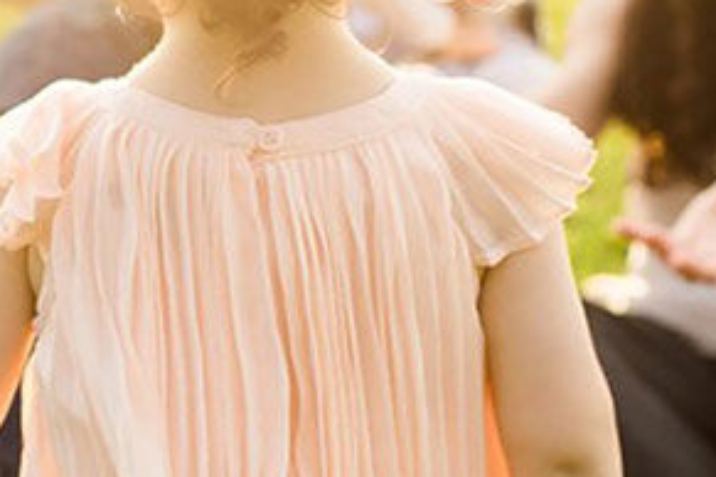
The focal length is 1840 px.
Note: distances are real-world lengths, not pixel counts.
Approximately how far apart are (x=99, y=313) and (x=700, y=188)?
5.30ft

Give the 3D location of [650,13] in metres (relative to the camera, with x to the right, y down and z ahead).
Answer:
(0.44, -0.34, 2.81)

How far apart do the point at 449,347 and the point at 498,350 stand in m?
0.04

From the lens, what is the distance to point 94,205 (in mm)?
1339

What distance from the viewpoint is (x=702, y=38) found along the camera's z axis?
2.76 m

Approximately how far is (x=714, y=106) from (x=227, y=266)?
1.58 m

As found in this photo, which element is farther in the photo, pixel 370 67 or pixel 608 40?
pixel 608 40

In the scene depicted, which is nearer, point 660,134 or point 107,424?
point 107,424

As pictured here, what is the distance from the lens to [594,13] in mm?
2917

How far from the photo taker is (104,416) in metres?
1.34

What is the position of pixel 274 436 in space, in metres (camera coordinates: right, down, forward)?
(-0.06, 0.15, 1.35)

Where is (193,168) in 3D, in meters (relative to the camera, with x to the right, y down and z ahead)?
(-0.12, -0.05, 1.32)

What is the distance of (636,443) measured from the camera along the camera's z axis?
2.51m

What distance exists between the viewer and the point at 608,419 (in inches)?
55.0

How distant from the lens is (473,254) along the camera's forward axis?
4.42 feet

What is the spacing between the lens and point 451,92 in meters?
1.37

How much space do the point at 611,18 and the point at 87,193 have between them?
1.69 m

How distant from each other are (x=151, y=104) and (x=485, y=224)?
0.26 meters

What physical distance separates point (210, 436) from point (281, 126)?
240 mm

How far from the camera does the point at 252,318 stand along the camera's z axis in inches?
52.8

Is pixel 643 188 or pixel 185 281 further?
pixel 643 188
